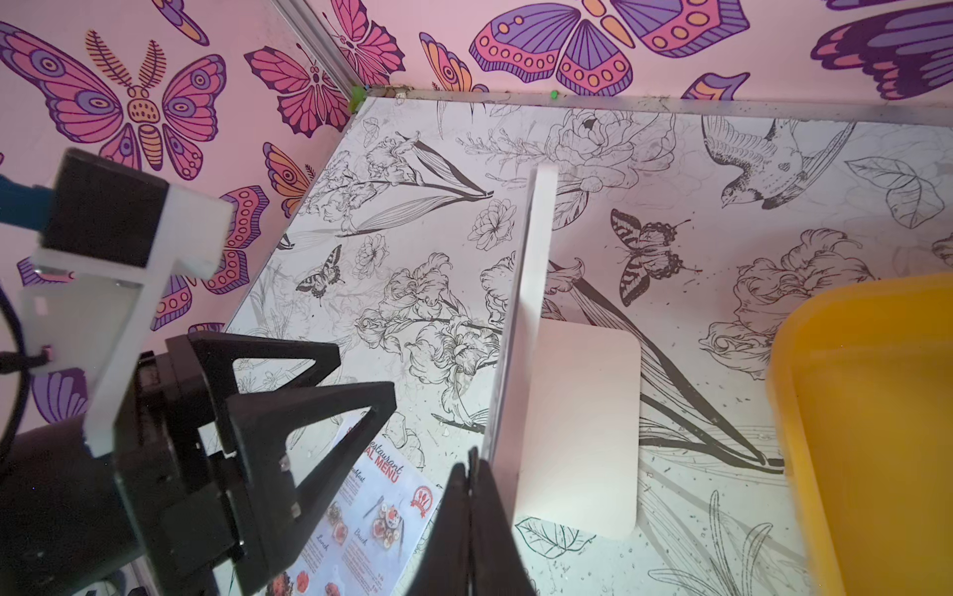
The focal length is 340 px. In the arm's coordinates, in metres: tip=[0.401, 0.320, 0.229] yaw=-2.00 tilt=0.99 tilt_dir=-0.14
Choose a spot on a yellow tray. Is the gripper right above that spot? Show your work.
Yellow tray: at (861, 354)
Where the gripper would land: (573, 478)
Error right in the image ≈ 0.199 m
Error up in the image ≈ 0.071 m
Image right, in the arm's axes = (cos(yaw), sin(yaw)) = (cos(-2.00), sin(-2.00)) = (-0.416, -0.909)
Image up, in the arm's axes = (-sin(yaw), cos(yaw)) = (0.909, -0.416)
Move = error right * image right + error up * image up = 0.199 * (-0.416, -0.909) + 0.071 * (0.909, -0.416) = (-0.018, -0.210) m
New position = tip + move = (0.401, 0.320) + (-0.018, -0.210) = (0.383, 0.110) m
Length of the move = sqrt((-0.018)^2 + (-0.210)^2) = 0.211 m
Lined up (within 0.02 m)? 0.211 >= 0.02, so no
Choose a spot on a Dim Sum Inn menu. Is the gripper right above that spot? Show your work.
Dim Sum Inn menu: at (359, 549)
Where the gripper would land: (573, 478)
Error right in the image ≈ -0.209 m
Error up in the image ≈ -0.058 m
Image right, in the arm's axes = (cos(yaw), sin(yaw)) = (cos(-2.00), sin(-2.00)) = (-0.416, -0.909)
Image up, in the arm's axes = (-sin(yaw), cos(yaw)) = (0.909, -0.416)
Move = error right * image right + error up * image up = -0.209 * (-0.416, -0.909) + (-0.058) * (0.909, -0.416) = (0.034, 0.214) m
New position = tip + move = (0.401, 0.320) + (0.034, 0.214) = (0.435, 0.534) m
Length of the move = sqrt(0.034^2 + 0.214^2) = 0.217 m
Lined up (within 0.02 m)? 0.217 >= 0.02, so no
